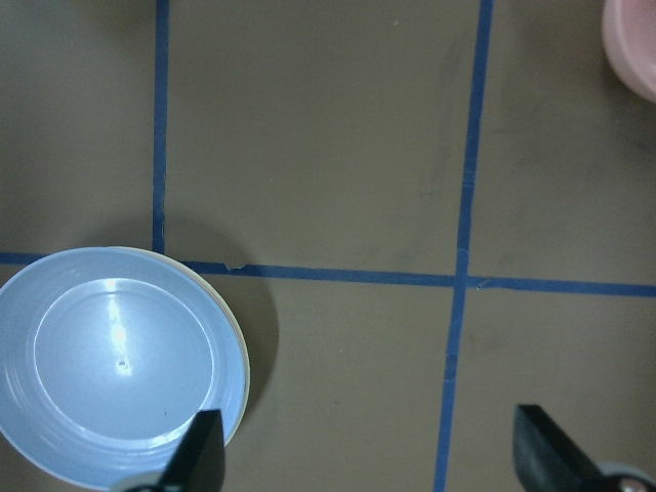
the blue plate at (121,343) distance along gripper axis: 227 millimetres.
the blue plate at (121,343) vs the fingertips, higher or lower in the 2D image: Higher.
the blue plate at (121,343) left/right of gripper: Left.
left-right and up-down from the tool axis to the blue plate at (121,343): 184 millimetres to the left; 48 millimetres down.
